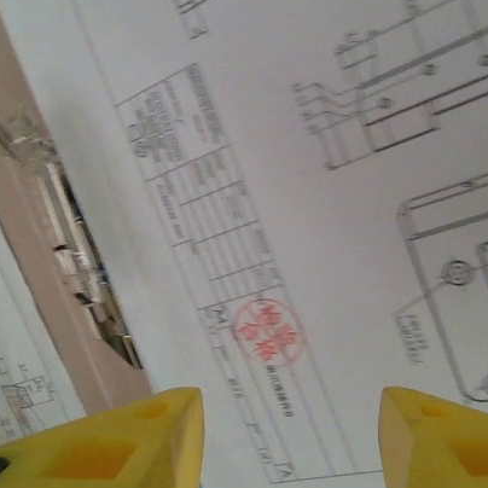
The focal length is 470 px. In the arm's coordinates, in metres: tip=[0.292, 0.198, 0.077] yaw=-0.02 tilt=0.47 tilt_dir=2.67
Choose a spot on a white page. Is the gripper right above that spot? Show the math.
White page: at (453, 236)
Going straight down, the gripper lands at: (374, 299)
Error right in the picture: about 0.022 m
Error up in the picture: about 0.022 m
Picture right, in the arm's axes = (cos(yaw), sin(yaw)) = (cos(-0.02), sin(-0.02)) = (1.000, -0.020)
Picture up, in the arm's axes = (-sin(yaw), cos(yaw)) = (0.020, 1.000)
Move = error right * picture right + error up * picture up = 0.022 * (1.000, -0.020) + 0.022 * (0.020, 1.000) = (0.022, 0.022) m
Target = tip + move = (0.292, 0.198) + (0.022, 0.022) = (0.314, 0.220) m
Distance to move = sqrt(0.022^2 + 0.022^2) = 0.031 m
Lined up (within 0.02 m)? 0.031 >= 0.02, so no
